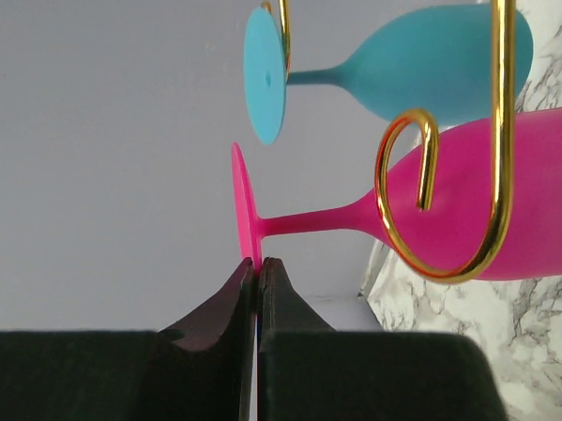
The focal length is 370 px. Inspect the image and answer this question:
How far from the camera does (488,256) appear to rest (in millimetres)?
97

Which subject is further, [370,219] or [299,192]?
[299,192]

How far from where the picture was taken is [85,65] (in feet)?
1.131

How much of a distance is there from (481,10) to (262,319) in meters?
0.246

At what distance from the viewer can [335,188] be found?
1.784 feet

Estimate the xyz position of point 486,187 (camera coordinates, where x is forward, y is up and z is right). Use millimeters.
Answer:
(135, 9, 75)

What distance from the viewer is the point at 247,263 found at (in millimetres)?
134

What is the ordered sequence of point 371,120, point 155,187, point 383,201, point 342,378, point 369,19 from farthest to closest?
1. point 371,120
2. point 155,187
3. point 369,19
4. point 383,201
5. point 342,378

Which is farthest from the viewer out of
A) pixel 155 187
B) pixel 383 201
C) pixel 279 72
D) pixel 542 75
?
pixel 155 187

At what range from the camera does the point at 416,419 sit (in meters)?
0.029

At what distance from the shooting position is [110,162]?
16.21 inches

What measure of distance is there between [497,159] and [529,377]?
40.6 cm

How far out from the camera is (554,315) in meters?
0.350

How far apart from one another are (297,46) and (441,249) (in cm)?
31.7

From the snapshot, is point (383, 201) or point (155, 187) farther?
point (155, 187)

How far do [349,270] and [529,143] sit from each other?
565 mm

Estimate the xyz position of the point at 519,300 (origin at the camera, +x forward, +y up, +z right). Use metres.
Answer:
(0.384, -0.095, 0.252)

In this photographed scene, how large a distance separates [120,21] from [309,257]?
433 millimetres

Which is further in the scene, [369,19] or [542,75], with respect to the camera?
[369,19]

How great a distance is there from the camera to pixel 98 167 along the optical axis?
16.20 inches

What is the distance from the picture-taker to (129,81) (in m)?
0.365

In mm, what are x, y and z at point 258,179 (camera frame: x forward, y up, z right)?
(491, 41, -30)

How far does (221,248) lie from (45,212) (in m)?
0.232
